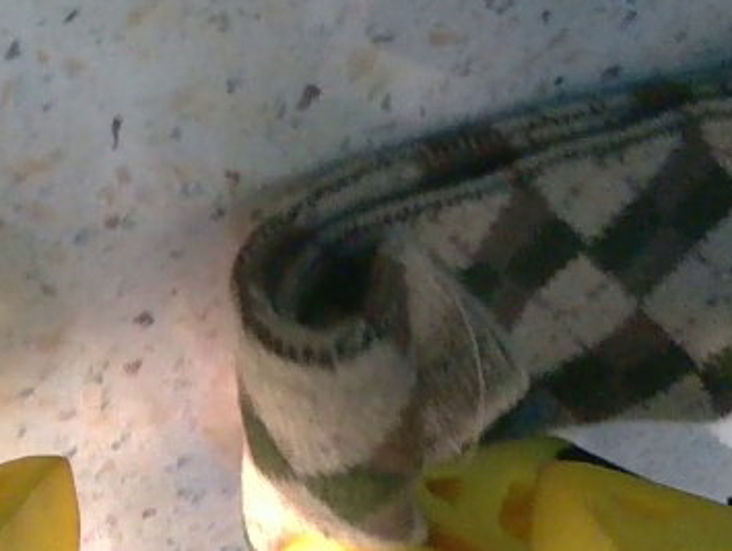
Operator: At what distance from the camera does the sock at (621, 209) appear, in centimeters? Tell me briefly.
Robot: 11.6 cm or so.
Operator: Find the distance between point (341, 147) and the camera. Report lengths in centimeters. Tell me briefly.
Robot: Maybe 9.3 cm.
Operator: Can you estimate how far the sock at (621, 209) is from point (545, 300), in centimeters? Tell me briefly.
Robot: ~1.8 cm
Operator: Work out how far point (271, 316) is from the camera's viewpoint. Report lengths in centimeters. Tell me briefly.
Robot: Roughly 9.2 cm from the viewpoint.
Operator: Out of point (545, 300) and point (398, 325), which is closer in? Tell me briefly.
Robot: Point (398, 325).
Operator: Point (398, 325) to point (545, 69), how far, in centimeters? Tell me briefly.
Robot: Around 3.6 cm, point to point.
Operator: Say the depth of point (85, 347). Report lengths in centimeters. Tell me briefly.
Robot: The camera is 9.8 cm from point (85, 347).
